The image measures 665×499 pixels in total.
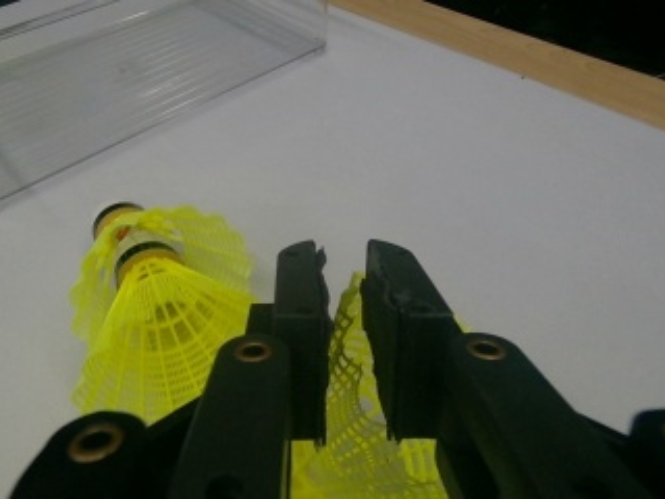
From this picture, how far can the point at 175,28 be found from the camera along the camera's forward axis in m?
0.358

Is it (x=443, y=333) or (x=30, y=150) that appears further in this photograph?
(x=30, y=150)

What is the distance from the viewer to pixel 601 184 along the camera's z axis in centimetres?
24.2

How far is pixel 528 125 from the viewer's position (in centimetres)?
27.3

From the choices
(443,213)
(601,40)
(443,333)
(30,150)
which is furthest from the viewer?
(601,40)

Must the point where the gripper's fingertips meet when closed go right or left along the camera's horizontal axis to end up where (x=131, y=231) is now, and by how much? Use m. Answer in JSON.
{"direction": "left", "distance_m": 0.080}

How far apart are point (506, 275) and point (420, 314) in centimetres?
14.0

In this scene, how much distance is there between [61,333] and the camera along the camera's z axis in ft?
0.595

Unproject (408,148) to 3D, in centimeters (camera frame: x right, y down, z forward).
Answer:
(4.3, -5.7, 26.0)

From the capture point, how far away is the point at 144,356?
0.160 metres

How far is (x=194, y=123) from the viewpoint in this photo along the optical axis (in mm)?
275

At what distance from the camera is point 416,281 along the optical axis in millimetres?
89

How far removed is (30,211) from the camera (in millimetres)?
227

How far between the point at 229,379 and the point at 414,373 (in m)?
0.033

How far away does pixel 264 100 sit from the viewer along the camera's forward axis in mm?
290

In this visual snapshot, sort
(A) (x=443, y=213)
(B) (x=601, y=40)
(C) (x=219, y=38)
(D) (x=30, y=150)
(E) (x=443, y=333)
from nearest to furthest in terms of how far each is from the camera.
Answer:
(E) (x=443, y=333) < (A) (x=443, y=213) < (D) (x=30, y=150) < (C) (x=219, y=38) < (B) (x=601, y=40)

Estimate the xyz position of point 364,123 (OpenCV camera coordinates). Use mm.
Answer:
(19, -76, 275)

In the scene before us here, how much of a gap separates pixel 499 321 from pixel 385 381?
0.119m

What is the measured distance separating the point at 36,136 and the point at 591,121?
1.098 ft

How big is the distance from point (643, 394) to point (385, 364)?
13.6cm

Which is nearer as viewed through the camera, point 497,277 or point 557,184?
point 497,277

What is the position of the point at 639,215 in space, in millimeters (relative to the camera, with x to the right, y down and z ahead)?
(148, -17, 227)

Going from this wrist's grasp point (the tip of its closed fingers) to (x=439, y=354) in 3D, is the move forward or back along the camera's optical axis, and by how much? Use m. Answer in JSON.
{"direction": "back", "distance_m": 0.034}

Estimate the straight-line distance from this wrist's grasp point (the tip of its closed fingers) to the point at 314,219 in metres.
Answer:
0.114

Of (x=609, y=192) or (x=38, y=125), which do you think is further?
(x=38, y=125)

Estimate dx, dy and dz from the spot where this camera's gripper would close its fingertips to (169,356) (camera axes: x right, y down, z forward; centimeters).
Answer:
(-6.2, 3.4, 5.2)

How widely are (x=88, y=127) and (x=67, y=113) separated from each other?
2.5 centimetres
